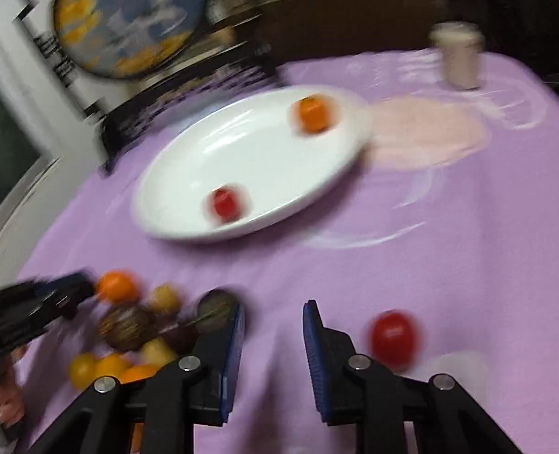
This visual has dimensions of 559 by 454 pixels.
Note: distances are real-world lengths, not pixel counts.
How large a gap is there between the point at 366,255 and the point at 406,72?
0.353m

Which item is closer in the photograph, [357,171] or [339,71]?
[357,171]

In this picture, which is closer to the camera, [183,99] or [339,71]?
[339,71]

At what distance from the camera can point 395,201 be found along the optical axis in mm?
210

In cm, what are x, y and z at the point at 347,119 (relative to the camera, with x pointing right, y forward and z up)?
(7.1, 27.8, 11.4)

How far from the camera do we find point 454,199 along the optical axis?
7.46 inches

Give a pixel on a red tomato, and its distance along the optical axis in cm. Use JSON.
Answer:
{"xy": [394, 339], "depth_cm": 11.9}

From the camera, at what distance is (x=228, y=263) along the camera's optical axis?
225 millimetres

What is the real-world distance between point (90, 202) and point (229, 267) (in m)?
0.380

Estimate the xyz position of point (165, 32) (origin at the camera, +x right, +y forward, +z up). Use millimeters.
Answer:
(-195, 376, 340)

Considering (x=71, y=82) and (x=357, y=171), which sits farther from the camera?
(x=71, y=82)

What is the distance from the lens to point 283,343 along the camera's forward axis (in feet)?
0.542

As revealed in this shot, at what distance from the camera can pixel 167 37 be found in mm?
385

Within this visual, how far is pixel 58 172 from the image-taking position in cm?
105.3

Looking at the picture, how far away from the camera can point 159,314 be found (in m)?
0.184

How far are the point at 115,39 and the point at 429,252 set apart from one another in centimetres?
55.7

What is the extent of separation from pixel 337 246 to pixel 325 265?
0.060ft

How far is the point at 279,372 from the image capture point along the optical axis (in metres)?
0.153
